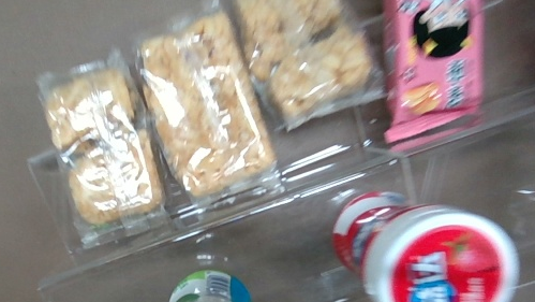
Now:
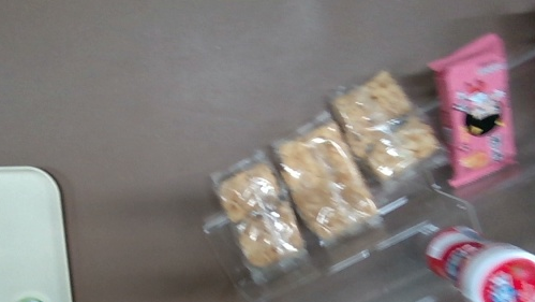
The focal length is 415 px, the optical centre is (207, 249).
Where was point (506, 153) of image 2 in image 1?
[468, 93]
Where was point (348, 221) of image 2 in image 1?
[230, 172]
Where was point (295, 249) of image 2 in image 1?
[146, 204]
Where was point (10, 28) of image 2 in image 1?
out of view
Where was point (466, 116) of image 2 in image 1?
[416, 21]
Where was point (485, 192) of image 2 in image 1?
[436, 170]
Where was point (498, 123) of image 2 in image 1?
[462, 41]
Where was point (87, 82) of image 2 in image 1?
out of view
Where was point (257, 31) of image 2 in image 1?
out of view
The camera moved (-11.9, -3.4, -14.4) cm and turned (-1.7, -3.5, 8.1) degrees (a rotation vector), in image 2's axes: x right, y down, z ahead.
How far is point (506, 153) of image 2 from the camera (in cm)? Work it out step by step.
In image 1: (468, 93)
Lens distortion: small
Without the rotation = (468, 93) rotated by (1.7, 3.5, -8.1) degrees = (481, 33)
Parallax in y = 33 − 153 = -120 px
Pixels from centre = 33 − 249 = -216 px
Depth = (focal length × move down − pixels from centre × move ahead) ÷ parallax = (415 × (-3.4) − (-216) × (-14.4)) ÷ (-120) = (-1411 − 3110.4) ÷ (-120) = -4521.4 ÷ (-120) = 37.7 cm
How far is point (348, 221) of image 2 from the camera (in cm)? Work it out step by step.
In image 1: (230, 172)
Lens distortion: small
Without the rotation = (230, 172) rotated by (1.7, 3.5, -8.1) degrees = (244, 155)
Parallax in x = 244 − 348 = -104 px
Pixels from centre = 244 − 207 = 37 px
Depth = (focal length × move right − pixels from centre × move ahead) ÷ parallax = (415 × (-11.9) − 37 × (-14.4)) ÷ (-104) = (-4938.5 − (-532.8)) ÷ (-104) = -4405.7 ÷ (-104) = 42.4 cm
